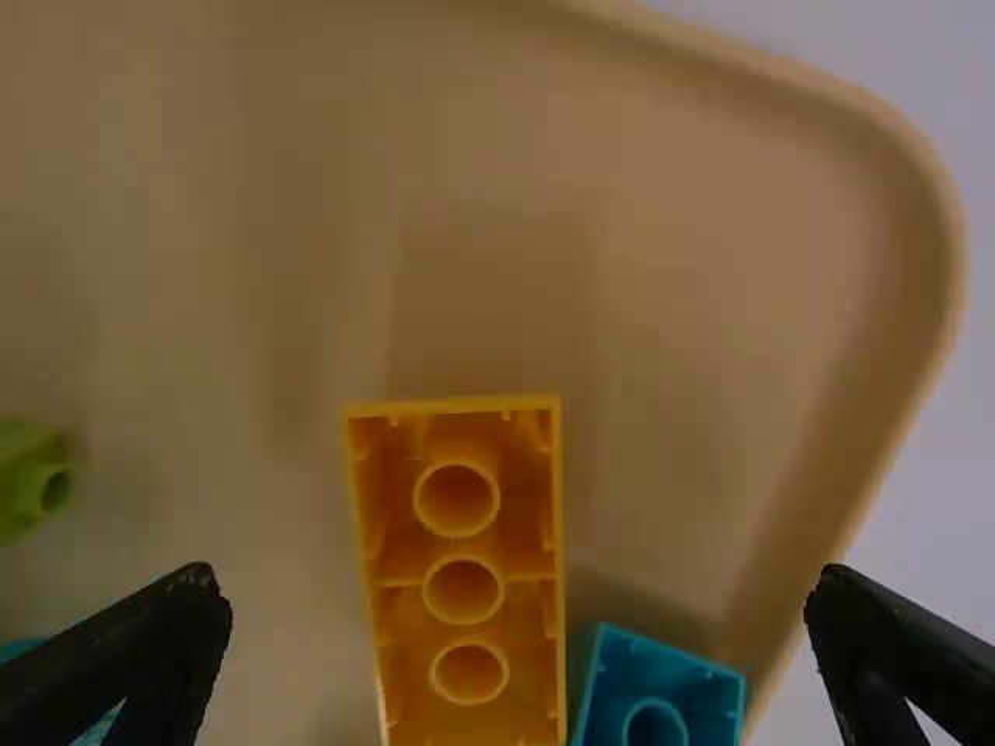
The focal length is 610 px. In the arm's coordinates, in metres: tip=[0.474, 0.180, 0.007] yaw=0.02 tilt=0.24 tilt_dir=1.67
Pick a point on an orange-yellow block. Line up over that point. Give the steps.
Orange-yellow block: pixel (467, 532)
Where the gripper would land: (514, 587)
Error right in the picture ~ -0.008 m
Error up in the picture ~ 0.010 m
Picture right, in the arm's axes = (cos(yaw), sin(yaw)) = (cos(0.02), sin(0.02)) = (1.000, 0.020)
Picture up, in the arm's axes = (-sin(yaw), cos(yaw)) = (-0.020, 1.000)
Move = error right * picture right + error up * picture up = -0.008 * (1.000, 0.020) + 0.010 * (-0.020, 1.000) = (-0.008, 0.010) m
Target = tip + move = (0.474, 0.180) + (-0.008, 0.010) = (0.466, 0.190) m
Length of the move = sqrt((-0.008)**2 + 0.010**2) = 0.013 m
Lined up to begin with (within 0.02 m)? 0.013 < 0.02, so yes
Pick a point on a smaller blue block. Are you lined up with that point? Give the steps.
Smaller blue block: pixel (669, 687)
Where the gripper would land: (514, 587)
Error right in the picture ~ 0.030 m
Error up in the picture ~ -0.031 m
Picture right, in the arm's axes = (cos(yaw), sin(yaw)) = (cos(0.02), sin(0.02)) = (1.000, 0.020)
Picture up, in the arm's axes = (-sin(yaw), cos(yaw)) = (-0.020, 1.000)
Move = error right * picture right + error up * picture up = 0.030 * (1.000, 0.020) + (-0.031) * (-0.020, 1.000) = (0.031, -0.030) m
Target = tip + move = (0.474, 0.180) + (0.031, -0.030) = (0.505, 0.150) m
Length of the move = sqrt(0.031**2 + (-0.030)**2) = 0.043 m
Lined up (within 0.02 m)? 0.043 >= 0.02, so no
